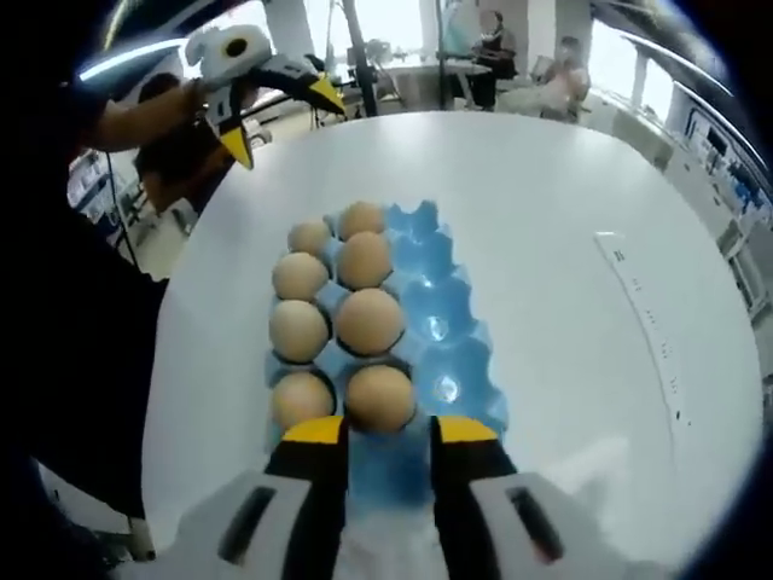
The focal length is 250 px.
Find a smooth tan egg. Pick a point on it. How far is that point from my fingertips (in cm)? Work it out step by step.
Where the fingertips would meet: at (410, 401), depth: about 12.8 cm
Smooth tan egg: at (298, 332), depth: about 14.4 cm
Forward = object depth - fingertip depth = 14.4 - 12.8 = 1.6 cm
Right of the fingertips: about -6.5 cm
Down from the fingertips: about -3.4 cm
Straight-line distance = sqrt(forward^2 + right^2 + down^2) = sqrt(1.6^2 + (-6.5)^2 + (-3.4)^2) = 7.5 cm
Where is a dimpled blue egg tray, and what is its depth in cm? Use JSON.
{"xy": [441, 351], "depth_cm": 15.2}
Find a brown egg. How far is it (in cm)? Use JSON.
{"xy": [379, 392], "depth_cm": 11.8}
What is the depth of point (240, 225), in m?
0.295
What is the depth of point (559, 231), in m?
0.231
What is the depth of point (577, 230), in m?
0.231
